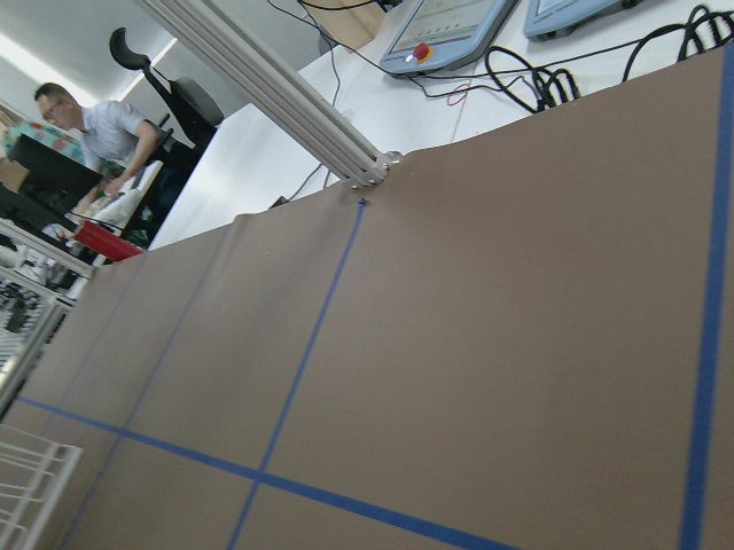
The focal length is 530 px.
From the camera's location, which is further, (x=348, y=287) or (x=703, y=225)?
(x=348, y=287)

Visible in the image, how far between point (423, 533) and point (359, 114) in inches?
34.53

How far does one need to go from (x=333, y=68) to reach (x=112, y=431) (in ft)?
3.20

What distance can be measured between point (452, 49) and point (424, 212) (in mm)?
463

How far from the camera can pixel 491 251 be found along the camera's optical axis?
487 mm

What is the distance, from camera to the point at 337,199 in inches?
29.41

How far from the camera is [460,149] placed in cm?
60.3

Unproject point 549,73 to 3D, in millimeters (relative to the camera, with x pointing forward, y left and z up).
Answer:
(682, -236, 258)

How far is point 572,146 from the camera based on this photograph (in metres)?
0.48

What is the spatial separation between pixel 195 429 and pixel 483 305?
0.44m

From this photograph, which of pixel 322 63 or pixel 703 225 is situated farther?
pixel 322 63

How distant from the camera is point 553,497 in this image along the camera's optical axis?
0.34m

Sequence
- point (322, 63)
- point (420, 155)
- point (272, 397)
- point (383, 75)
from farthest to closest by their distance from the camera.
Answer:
point (322, 63) → point (383, 75) → point (420, 155) → point (272, 397)

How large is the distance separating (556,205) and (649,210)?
0.08 metres

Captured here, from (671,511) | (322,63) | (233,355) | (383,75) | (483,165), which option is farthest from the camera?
(322,63)

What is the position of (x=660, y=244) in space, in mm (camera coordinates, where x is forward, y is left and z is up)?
(375, -207, 20)

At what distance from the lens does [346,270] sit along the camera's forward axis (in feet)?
2.10

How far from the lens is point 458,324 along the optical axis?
18.49 inches

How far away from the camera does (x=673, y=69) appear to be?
44.4 cm

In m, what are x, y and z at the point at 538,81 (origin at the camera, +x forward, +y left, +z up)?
(0.711, -0.230, 0.257)

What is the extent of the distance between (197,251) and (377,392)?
2.215ft

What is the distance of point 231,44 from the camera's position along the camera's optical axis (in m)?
0.54
